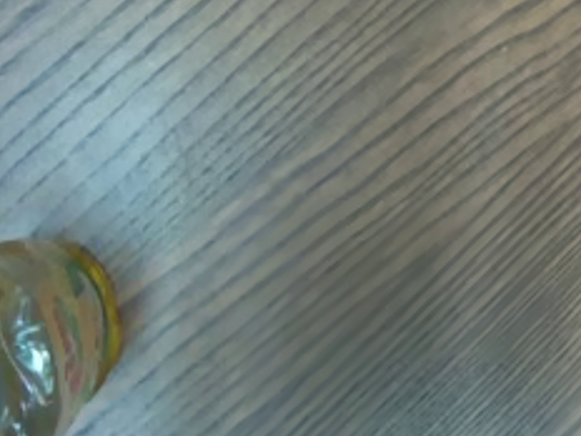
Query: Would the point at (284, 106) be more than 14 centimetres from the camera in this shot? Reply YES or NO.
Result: YES
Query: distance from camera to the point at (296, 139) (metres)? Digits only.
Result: 0.339
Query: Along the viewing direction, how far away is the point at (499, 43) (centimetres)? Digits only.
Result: 34.6
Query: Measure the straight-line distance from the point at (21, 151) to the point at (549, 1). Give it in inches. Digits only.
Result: 9.1
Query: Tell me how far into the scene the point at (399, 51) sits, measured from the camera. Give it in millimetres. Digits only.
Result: 342
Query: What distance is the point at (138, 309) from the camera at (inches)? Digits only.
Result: 13.2
